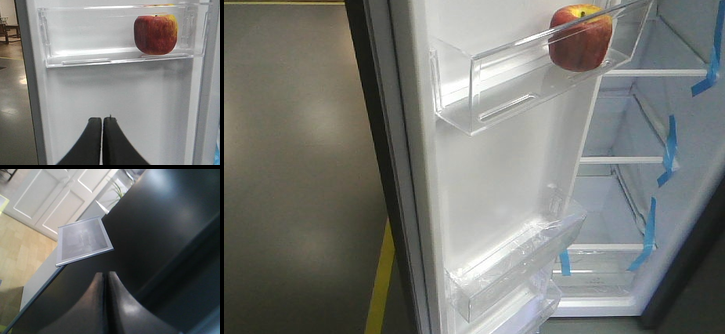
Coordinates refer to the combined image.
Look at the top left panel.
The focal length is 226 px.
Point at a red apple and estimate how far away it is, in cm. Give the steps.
Position in the image: (156, 34)
Edges: (133, 34), (177, 34)
Size in pixels = 177 - 133 = 44 px
Real size ≈ 7.2 cm
Distance = focal length · real size / size in pixels = 226 · 7.2 / 44 = 37.0 cm
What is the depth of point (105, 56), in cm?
40.7
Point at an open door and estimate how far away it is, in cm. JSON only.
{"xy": [117, 98], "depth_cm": 48.4}
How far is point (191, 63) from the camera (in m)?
0.476
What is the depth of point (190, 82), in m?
0.499
